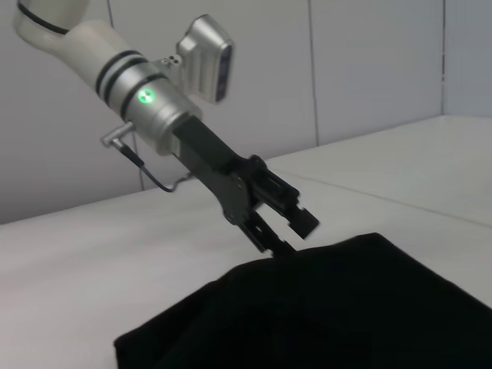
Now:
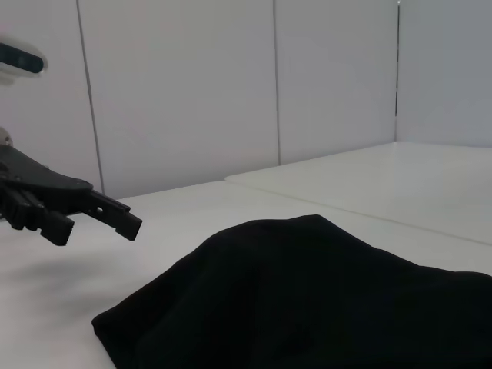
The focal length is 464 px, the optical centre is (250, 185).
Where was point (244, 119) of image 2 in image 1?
[280, 101]
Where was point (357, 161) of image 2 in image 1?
[399, 140]
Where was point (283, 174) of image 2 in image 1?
[320, 157]
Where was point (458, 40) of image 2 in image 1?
out of view
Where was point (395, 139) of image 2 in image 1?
[442, 112]
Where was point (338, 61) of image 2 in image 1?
[379, 34]
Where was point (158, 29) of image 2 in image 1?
[189, 14]
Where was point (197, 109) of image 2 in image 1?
[231, 93]
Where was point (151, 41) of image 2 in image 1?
[181, 27]
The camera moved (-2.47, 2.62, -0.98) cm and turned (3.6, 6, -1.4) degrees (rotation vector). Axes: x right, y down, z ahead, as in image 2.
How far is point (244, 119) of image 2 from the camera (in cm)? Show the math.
Match in image 1: (280, 101)
Lens distortion: small
Corrected for the turn = (280, 101) rotated by (-3.6, -6, 1.4) degrees = (233, 131)
Parallax in y = 131 - 119 = 12 px
Pixels from centre = 131 - 185 = -54 px
Depth = (focal length * move down - pixels from centre * move ahead) / parallax = (464 * 2.62 - (-54) * (-0.98)) / 12 = (1215.68 - 52.92) / 12 = 1162.76 / 12 = 96.9 cm
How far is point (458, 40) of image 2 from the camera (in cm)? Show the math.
Match in image 1: out of view, so can't triangulate
Depth ≈ 109.4 cm
